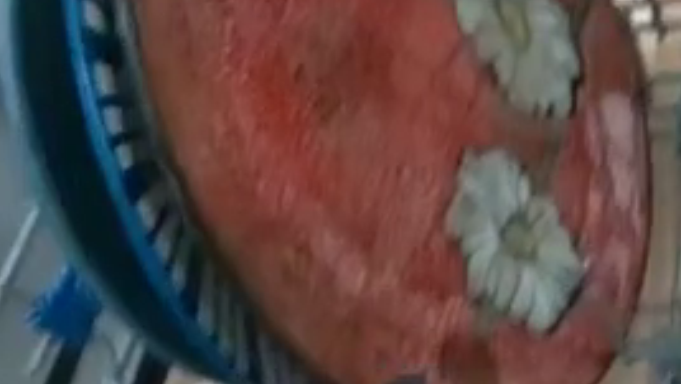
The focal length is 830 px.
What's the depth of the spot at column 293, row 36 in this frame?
22.5cm.
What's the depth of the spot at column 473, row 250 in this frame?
25.1cm.
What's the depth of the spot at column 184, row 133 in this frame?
18.6cm.
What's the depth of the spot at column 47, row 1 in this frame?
19.3cm.
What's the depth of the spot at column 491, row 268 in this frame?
25.4cm.
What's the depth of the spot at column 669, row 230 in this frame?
30.6cm.
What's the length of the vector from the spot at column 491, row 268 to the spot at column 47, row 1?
14.0cm.
